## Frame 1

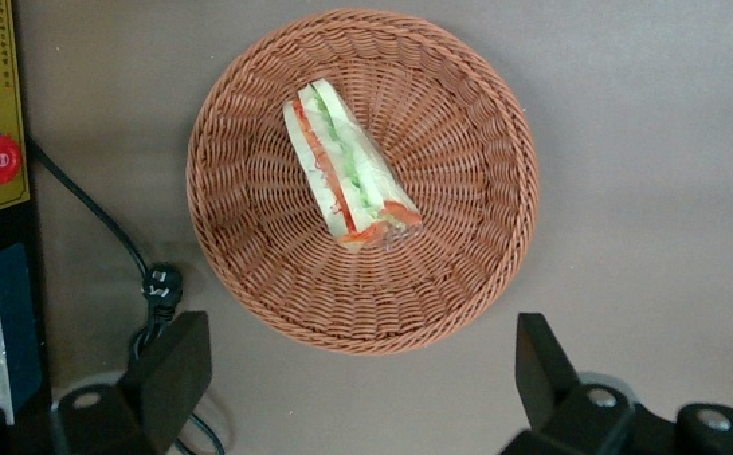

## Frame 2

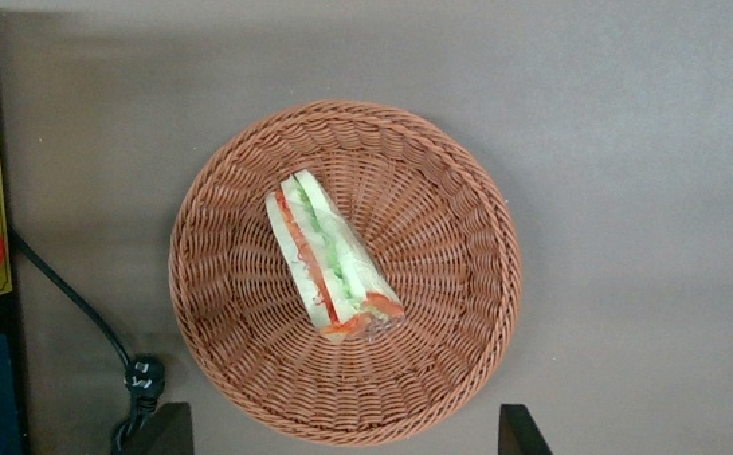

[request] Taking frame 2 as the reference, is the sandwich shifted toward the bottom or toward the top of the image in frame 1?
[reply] toward the top
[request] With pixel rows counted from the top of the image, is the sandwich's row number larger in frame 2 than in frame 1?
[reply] yes
